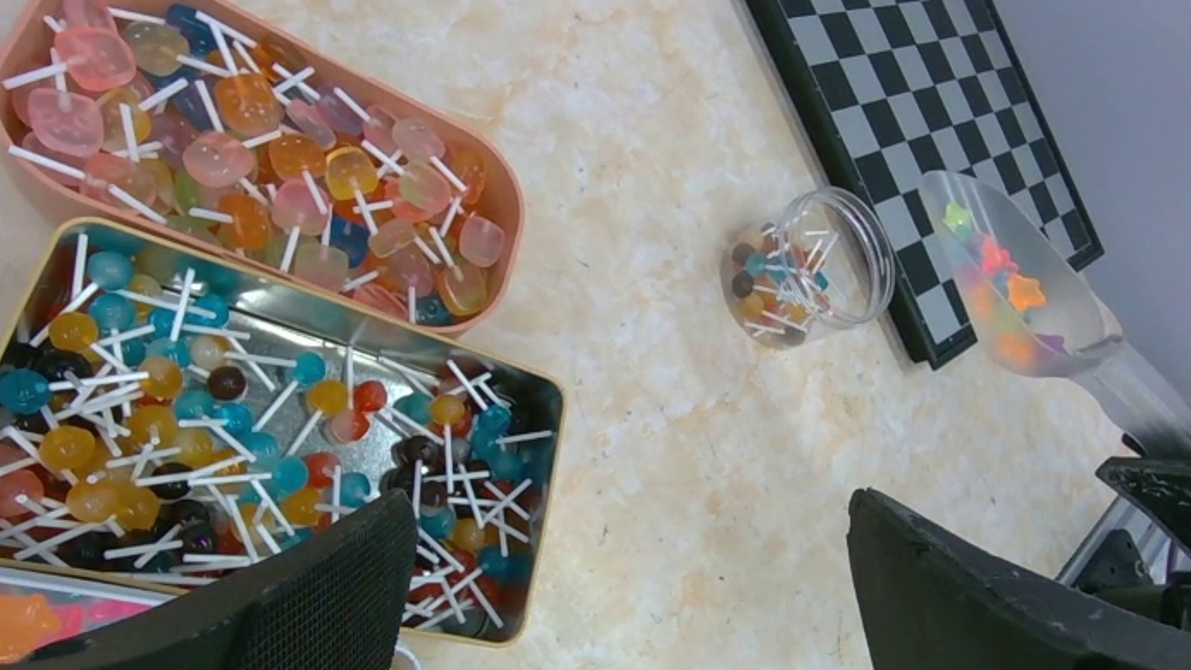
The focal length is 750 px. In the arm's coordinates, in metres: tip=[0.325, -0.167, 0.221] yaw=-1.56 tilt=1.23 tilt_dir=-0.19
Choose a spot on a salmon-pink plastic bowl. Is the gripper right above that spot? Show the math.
Salmon-pink plastic bowl: pixel (64, 205)
Going straight down, the gripper lands at: (393, 583)
Offset right in the picture ≈ -0.134 m
Offset up in the picture ≈ 0.117 m
Picture right, in the arm's axes = (cos(yaw), sin(yaw)) = (cos(-1.56), sin(-1.56)) = (0.011, -1.000)
Picture up, in the arm's axes = (-sin(yaw), cos(yaw)) = (1.000, 0.011)
Move = offset right · picture right + offset up · picture up = -0.134 · (0.011, -1.000) + 0.117 · (1.000, 0.011) = (0.116, 0.135) m
Target = tip + move = (0.325, -0.167) + (0.116, 0.135) = (0.441, -0.032) m
Distance to move = √(0.116² + 0.135²) = 0.178 m
Lined up (within 0.02 m)? 0.178 ≥ 0.02, so no
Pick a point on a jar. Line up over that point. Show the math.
Jar: pixel (809, 262)
Going straight down, the gripper lands at: (393, 583)
Offset right in the picture ≈ 0.227 m
Offset up in the picture ≈ 0.202 m
Picture right, in the arm's axes = (cos(yaw), sin(yaw)) = (cos(-1.56), sin(-1.56)) = (0.011, -1.000)
Picture up, in the arm's axes = (-sin(yaw), cos(yaw)) = (1.000, 0.011)
Move = offset right · picture right + offset up · picture up = 0.227 · (0.011, -1.000) + 0.202 · (1.000, 0.011) = (0.204, -0.225) m
Target = tip + move = (0.325, -0.167) + (0.204, -0.225) = (0.529, -0.392) m
Distance to move = √(0.204² + (-0.225)²) = 0.304 m
Lined up to begin with (within 0.02 m)? 0.304 ≥ 0.02, so no
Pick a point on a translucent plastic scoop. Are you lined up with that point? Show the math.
Translucent plastic scoop: pixel (1047, 328)
Going straight down, the gripper lands at: (393, 583)
Offset right in the picture ≈ 0.257 m
Offset up in the picture ≈ 0.118 m
Picture right, in the arm's axes = (cos(yaw), sin(yaw)) = (cos(-1.56), sin(-1.56)) = (0.011, -1.000)
Picture up, in the arm's axes = (-sin(yaw), cos(yaw)) = (1.000, 0.011)
Move = offset right · picture right + offset up · picture up = 0.257 · (0.011, -1.000) + 0.118 · (1.000, 0.011) = (0.121, -0.256) m
Target = tip + move = (0.325, -0.167) + (0.121, -0.256) = (0.446, -0.423) m
Distance to move = √(0.121² + (-0.256)²) = 0.283 m
Lined up (within 0.02 m)? 0.283 ≥ 0.02, so no
